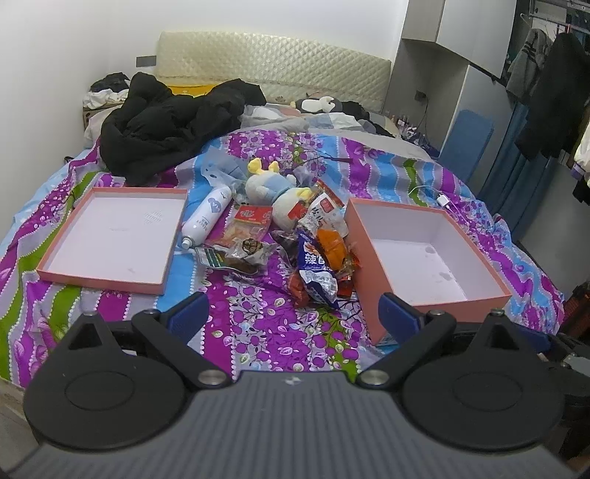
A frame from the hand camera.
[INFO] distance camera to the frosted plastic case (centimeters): Not in the image.
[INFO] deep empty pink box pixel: (424, 258)
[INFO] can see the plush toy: Yes.
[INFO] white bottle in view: Yes.
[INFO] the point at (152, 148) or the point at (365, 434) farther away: point at (152, 148)
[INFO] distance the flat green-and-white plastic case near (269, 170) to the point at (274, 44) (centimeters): No flat green-and-white plastic case in this image.
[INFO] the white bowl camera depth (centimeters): No white bowl in this image.
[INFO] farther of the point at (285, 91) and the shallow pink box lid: point at (285, 91)
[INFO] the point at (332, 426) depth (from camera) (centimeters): 4.4
